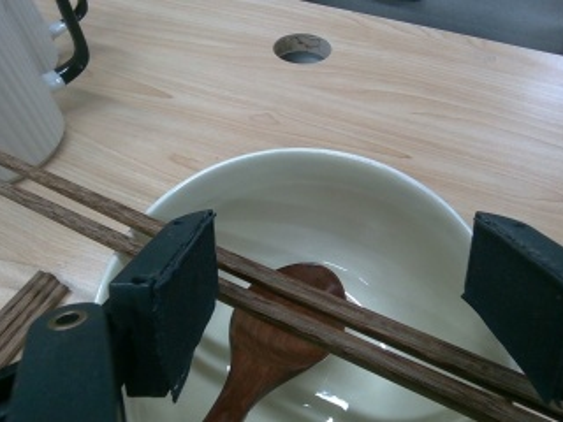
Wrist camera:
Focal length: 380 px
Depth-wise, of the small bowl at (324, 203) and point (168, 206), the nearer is point (168, 206).
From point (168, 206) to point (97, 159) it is 0.138 meters.
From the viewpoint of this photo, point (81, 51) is 0.260 meters away.
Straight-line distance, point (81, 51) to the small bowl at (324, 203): 0.208 meters.
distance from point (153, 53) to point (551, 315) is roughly 0.335 meters
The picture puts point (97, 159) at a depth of 0.247 meters.
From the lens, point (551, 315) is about 0.066 meters away.
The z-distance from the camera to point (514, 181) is 0.227 meters.
